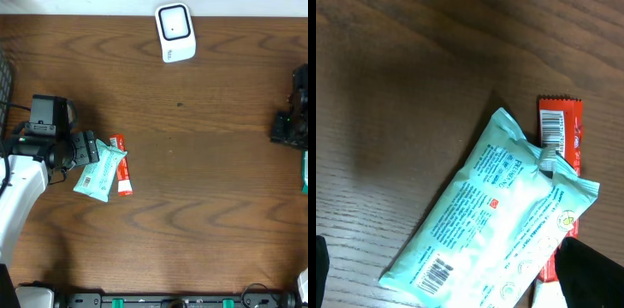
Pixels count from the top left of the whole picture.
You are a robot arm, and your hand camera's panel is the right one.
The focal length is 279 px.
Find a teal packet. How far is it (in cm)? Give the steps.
Location: (502, 217)
Opposite edges: (441, 196), (542, 266)
Span in the image = √((542 - 441)² + (266 - 196)²) = 123 px
Physical span ≈ 7.6 cm
Depth = focal length × physical span / span in the image = 279 × 7.6 / 123 = 17.2 cm
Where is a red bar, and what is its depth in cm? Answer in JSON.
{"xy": [564, 128], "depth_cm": 18.2}
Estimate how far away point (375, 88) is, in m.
0.171
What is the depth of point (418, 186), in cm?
18.0
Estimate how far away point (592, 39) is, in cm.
18.7
